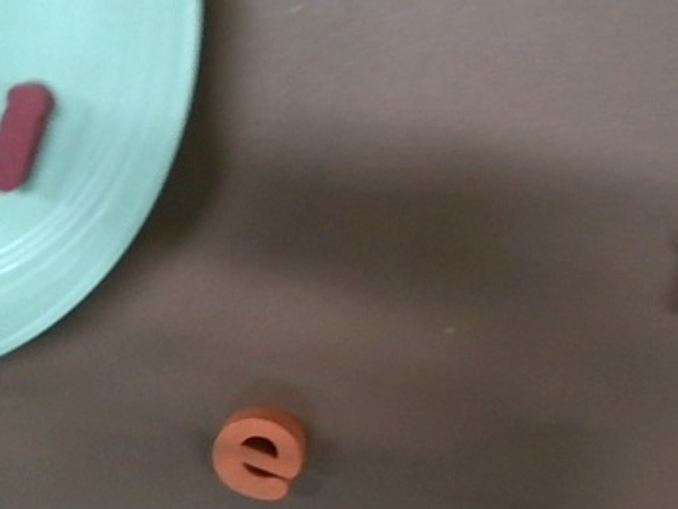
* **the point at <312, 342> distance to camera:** 21 centimeters
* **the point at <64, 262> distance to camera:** 19 centimeters
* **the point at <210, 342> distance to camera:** 21 centimeters
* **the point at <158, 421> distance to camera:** 22 centimeters
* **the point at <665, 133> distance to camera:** 18 centimeters
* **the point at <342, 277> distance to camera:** 20 centimeters
